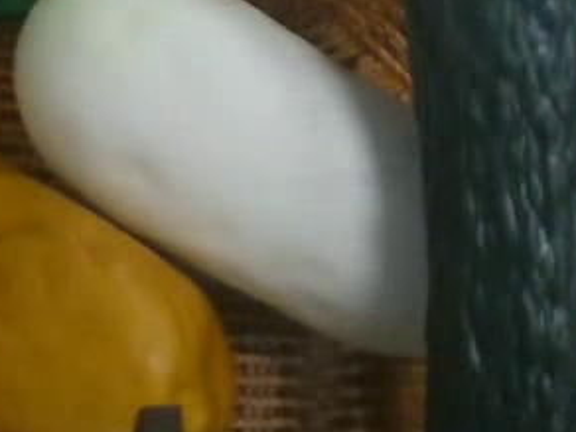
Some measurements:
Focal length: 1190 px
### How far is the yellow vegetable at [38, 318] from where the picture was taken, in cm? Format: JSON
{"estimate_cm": 23.8}

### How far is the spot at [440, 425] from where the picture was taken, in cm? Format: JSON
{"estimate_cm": 22.4}

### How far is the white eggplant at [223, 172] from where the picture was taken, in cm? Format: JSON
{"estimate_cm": 24.9}

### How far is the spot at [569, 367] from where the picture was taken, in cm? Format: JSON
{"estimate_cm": 21.6}

